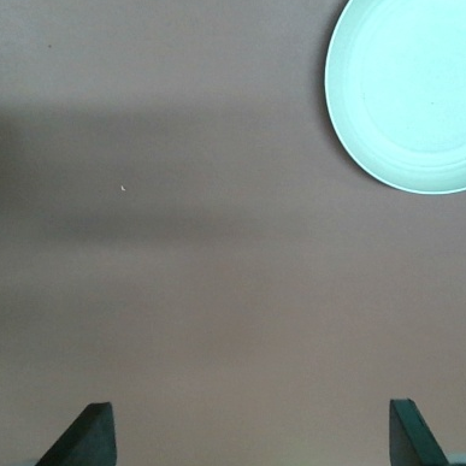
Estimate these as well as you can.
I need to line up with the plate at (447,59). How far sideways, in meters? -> right 0.169m
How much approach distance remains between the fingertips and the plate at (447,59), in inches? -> 11.8in
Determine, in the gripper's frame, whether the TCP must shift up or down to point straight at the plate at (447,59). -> up
